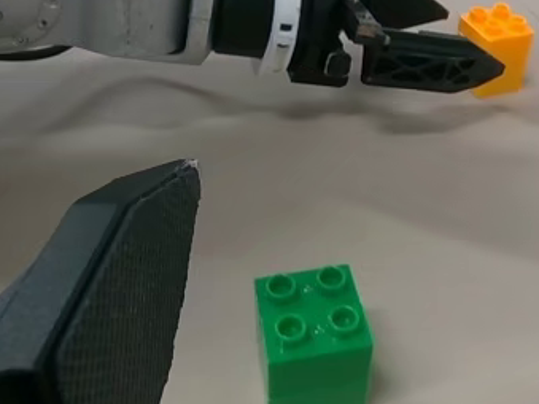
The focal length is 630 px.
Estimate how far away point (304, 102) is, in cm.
33.3
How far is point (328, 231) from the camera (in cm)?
26.4
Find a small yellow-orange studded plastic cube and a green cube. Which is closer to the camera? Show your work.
Small yellow-orange studded plastic cube: at (498, 31), depth ≈ 34.9 cm
Green cube: at (314, 325), depth ≈ 19.0 cm
Compare the depths: 19.0 < 34.9
Answer: green cube
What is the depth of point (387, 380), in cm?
21.3
